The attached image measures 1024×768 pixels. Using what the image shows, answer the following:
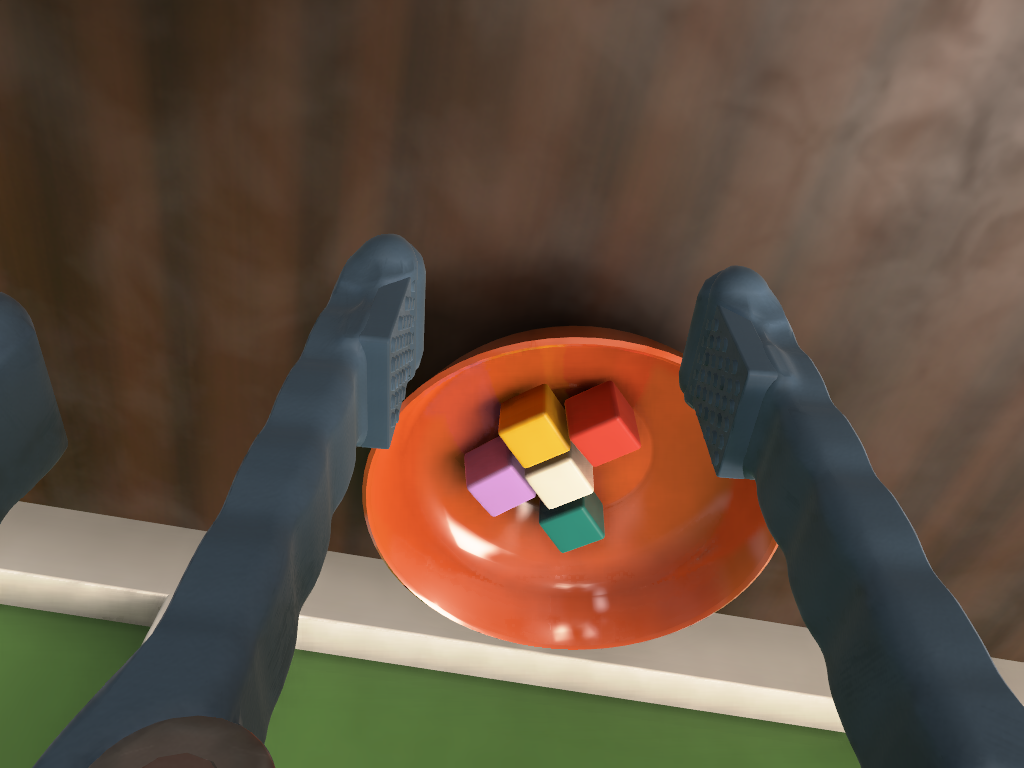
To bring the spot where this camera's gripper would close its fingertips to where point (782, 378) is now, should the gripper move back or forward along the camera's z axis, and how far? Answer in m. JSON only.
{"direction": "back", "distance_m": 0.036}

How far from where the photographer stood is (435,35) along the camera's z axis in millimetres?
269

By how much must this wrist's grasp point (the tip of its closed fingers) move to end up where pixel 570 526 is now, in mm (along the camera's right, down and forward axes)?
(17, 81, 183)

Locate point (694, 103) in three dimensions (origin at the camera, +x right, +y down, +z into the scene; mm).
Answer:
(66, -101, 278)

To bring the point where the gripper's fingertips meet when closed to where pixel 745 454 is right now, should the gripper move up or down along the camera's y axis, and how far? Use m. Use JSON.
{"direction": "down", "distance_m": 0.028}

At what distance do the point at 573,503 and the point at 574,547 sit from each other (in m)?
0.03

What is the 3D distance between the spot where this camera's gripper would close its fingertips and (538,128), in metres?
0.14

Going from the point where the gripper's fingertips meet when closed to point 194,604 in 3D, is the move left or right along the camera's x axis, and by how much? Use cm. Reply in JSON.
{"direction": "left", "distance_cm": 4.6}

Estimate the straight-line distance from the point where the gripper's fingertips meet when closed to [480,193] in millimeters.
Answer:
140

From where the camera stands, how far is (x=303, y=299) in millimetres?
332

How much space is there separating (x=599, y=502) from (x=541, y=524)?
0.113 ft

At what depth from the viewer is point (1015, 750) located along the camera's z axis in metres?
0.08

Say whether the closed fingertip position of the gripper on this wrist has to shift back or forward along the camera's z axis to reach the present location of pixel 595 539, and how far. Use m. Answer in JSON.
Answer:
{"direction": "forward", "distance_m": 0.187}

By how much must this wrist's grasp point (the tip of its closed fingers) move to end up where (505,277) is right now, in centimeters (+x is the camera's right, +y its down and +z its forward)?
(-1.3, -3.0, 14.5)

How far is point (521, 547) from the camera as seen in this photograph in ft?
1.28

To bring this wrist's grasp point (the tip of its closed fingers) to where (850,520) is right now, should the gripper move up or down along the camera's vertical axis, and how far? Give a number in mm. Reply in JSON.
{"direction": "down", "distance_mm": 34}

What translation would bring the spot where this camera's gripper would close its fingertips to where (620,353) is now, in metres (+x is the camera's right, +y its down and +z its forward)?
(0.035, 0.002, 0.144)

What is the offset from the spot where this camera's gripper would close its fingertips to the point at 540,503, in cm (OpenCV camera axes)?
(0.3, 7.2, 19.3)

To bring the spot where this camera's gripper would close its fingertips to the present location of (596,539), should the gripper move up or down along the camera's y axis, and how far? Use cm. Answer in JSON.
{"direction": "down", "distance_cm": 8.8}

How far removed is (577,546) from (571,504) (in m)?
0.02
